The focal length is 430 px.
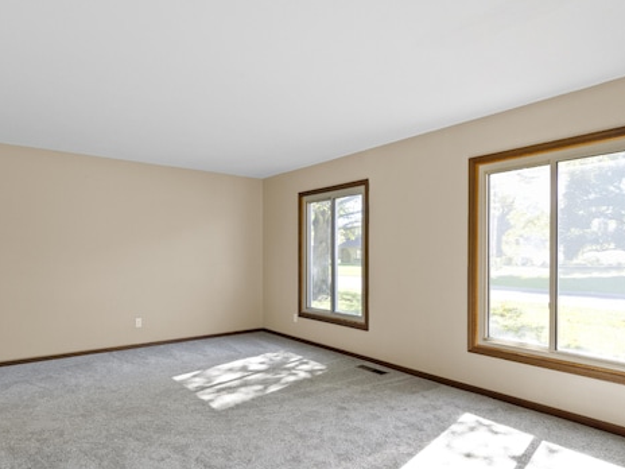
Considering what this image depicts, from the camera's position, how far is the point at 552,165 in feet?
11.5

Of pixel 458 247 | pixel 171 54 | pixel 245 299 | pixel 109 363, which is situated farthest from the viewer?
pixel 245 299

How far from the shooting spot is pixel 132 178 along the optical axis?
18.8 feet

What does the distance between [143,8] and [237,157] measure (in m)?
3.32

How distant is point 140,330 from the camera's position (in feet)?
18.6

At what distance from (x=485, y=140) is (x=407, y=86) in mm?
1110

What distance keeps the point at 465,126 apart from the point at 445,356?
7.26ft

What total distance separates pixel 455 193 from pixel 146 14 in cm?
300

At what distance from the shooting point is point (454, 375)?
4.03 meters

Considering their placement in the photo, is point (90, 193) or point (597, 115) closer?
point (597, 115)

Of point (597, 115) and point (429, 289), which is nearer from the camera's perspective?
point (597, 115)

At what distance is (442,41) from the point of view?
2568 millimetres

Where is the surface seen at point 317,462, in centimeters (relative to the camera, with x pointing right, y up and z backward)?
(3, -138, -252)

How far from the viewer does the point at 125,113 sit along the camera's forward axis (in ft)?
12.7

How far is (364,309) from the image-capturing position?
5.08m

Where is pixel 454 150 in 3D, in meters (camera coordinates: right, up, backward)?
(1.37, 0.81, -4.16)

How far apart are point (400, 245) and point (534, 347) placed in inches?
64.6

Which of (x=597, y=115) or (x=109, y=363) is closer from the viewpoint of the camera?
(x=597, y=115)

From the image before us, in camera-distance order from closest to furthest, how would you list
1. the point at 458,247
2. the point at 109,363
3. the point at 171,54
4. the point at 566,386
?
the point at 171,54
the point at 566,386
the point at 458,247
the point at 109,363

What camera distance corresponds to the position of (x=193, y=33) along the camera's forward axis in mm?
2468

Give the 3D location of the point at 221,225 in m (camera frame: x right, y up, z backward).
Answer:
(-1.38, 0.13, -6.53)

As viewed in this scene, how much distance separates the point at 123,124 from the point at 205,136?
2.66 ft

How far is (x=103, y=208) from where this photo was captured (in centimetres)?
547
